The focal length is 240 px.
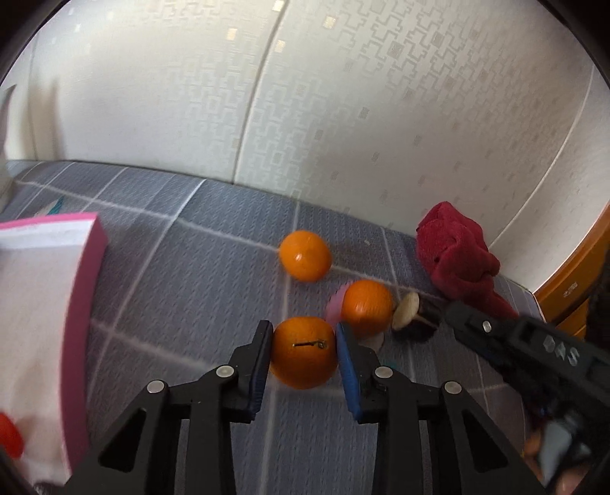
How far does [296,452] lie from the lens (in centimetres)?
10.0

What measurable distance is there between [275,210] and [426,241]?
0.532ft

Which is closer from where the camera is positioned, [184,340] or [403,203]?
[184,340]

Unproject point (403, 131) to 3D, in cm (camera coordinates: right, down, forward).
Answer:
(10.0, -13.5, 19.1)

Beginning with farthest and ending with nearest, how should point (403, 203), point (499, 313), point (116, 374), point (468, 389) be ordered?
point (403, 203) > point (499, 313) > point (468, 389) > point (116, 374)

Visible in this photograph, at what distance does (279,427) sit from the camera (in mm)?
107

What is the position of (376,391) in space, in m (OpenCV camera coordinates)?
(0.026, 0.044, 0.072)

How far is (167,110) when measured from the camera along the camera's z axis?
17.2 cm

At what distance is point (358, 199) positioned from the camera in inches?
10.17

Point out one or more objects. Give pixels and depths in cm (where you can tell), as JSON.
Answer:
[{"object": "pink tray", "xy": [86, 304]}, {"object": "stemmed orange", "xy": [304, 357], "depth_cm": 10.3}]

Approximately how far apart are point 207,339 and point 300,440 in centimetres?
8.0

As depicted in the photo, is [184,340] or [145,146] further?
[145,146]

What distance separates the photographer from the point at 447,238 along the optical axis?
198mm

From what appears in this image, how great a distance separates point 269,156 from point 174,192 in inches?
4.06

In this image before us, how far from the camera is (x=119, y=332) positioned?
106 mm

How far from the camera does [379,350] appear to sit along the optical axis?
0.526ft

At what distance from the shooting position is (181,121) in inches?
7.21

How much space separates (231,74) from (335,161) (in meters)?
0.139
